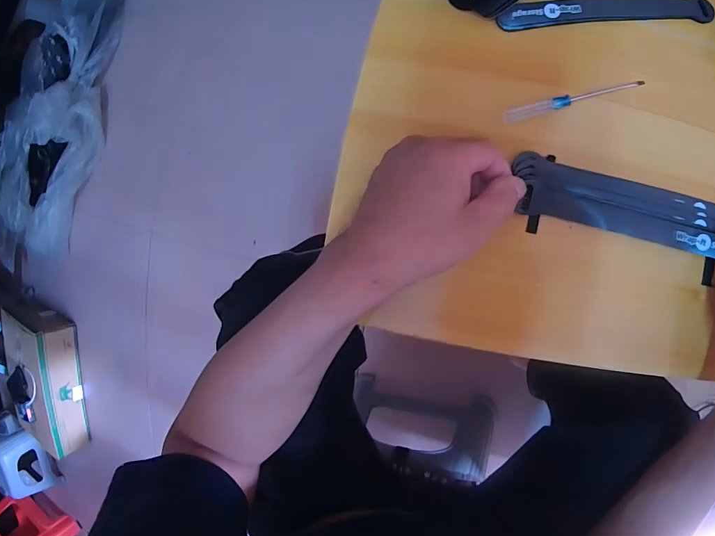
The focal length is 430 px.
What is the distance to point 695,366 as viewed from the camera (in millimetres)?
269

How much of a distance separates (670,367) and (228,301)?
1.295 ft

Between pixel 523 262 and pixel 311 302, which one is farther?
pixel 523 262

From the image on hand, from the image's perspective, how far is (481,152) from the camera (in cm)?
26.2

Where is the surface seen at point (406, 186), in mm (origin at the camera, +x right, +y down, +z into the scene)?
(27, -47, 242)

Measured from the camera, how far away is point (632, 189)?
10.75 inches

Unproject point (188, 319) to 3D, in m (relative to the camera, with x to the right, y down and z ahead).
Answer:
(-0.416, 0.121, 0.981)

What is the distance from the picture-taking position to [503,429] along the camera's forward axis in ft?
2.47

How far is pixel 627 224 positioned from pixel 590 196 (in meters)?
0.04

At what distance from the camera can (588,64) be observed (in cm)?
27.0

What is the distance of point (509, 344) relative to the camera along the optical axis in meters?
0.33

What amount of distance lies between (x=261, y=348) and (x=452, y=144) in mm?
184

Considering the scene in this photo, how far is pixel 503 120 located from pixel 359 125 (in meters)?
0.11

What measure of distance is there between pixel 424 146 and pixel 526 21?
15.2cm

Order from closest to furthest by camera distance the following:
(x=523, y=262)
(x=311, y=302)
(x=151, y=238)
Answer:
(x=311, y=302)
(x=523, y=262)
(x=151, y=238)

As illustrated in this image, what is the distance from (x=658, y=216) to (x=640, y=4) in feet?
0.61

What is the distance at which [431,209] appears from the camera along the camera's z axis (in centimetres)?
23.8

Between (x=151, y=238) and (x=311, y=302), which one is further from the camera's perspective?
(x=151, y=238)

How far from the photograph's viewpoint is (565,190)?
0.29m

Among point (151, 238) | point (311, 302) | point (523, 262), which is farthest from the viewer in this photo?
point (151, 238)

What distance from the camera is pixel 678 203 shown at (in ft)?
0.86

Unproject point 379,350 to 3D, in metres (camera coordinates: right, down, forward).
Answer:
(0.042, 0.165, 0.858)
